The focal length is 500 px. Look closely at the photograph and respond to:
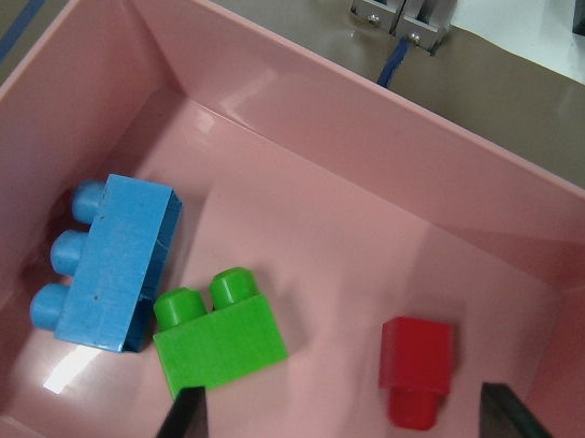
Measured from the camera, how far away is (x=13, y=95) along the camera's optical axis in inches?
8.87

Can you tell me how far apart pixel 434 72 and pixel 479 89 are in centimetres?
3.4

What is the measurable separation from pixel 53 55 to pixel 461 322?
268mm

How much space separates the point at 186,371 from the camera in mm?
258

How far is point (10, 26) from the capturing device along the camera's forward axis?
34.6 cm

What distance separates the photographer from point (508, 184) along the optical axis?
24.1cm

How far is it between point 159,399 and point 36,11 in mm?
276

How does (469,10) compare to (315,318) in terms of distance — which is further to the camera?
(469,10)

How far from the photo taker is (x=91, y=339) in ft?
0.843

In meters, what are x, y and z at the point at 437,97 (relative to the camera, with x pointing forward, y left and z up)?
(0.347, -0.102, 0.086)

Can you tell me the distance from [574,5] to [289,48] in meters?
0.290

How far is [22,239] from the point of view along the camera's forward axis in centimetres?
28.4

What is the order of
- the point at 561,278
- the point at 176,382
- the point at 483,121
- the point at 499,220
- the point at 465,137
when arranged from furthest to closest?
1. the point at 483,121
2. the point at 561,278
3. the point at 499,220
4. the point at 176,382
5. the point at 465,137

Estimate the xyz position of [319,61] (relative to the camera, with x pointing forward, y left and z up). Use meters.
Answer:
(0.228, -0.013, 0.073)

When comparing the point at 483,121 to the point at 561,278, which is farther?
the point at 483,121

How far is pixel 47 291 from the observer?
27.2 cm

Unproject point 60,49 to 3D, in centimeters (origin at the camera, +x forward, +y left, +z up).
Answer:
(23.9, 11.0, 8.1)

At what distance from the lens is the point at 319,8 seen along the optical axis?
0.361 metres

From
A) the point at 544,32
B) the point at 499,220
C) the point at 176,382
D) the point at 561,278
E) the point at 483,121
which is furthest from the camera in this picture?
the point at 544,32

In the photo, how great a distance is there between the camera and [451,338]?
28.5cm

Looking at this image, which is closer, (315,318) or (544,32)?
(315,318)

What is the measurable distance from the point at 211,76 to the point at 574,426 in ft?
0.889

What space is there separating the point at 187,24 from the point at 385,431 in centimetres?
25.2
